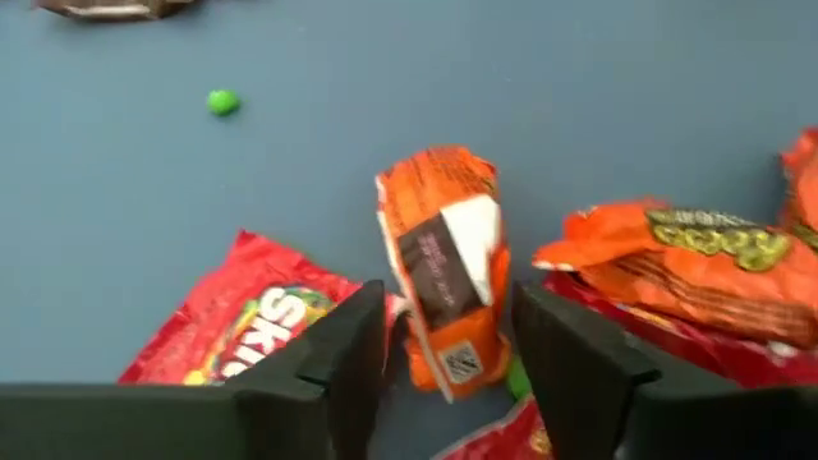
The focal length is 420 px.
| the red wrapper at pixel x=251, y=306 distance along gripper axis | 0.017 m |
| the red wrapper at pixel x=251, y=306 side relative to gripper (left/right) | left |
